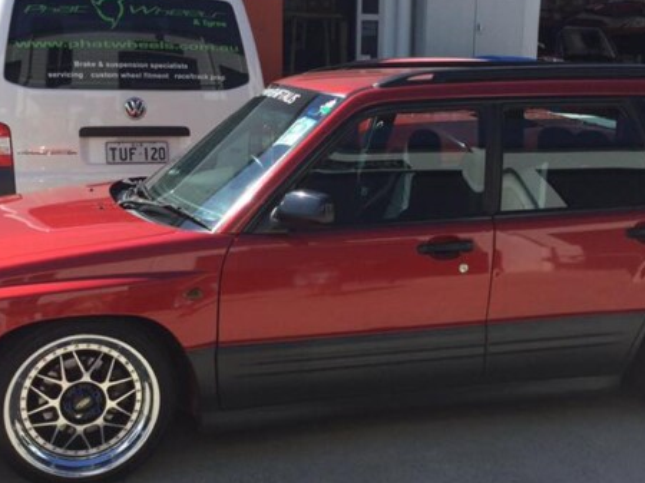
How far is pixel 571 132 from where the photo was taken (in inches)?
174

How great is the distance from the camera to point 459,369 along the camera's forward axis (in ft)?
13.9

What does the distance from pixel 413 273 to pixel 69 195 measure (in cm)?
175

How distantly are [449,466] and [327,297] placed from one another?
0.88 metres

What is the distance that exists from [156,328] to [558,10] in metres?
18.2

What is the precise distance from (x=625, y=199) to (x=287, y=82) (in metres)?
1.70

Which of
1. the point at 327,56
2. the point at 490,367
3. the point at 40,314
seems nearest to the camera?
the point at 40,314

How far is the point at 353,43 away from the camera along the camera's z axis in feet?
42.1

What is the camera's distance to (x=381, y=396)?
422 cm

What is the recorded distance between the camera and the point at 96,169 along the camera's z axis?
6310 mm

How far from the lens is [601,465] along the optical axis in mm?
4119

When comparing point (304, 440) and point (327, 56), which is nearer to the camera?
point (304, 440)

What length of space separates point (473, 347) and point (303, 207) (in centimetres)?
102

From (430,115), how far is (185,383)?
1525mm

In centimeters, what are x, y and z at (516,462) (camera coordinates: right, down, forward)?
(82, 93, 414)

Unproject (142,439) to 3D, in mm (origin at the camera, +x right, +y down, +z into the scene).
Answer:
(-703, 775, 3904)

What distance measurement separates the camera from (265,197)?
3.96m

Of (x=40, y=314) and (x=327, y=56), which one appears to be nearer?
(x=40, y=314)

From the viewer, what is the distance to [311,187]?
13.3 ft

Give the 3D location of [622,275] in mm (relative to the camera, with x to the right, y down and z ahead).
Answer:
(1333, 152, 4368)

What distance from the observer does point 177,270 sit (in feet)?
12.5

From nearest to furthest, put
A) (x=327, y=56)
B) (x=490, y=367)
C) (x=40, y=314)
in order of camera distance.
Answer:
1. (x=40, y=314)
2. (x=490, y=367)
3. (x=327, y=56)
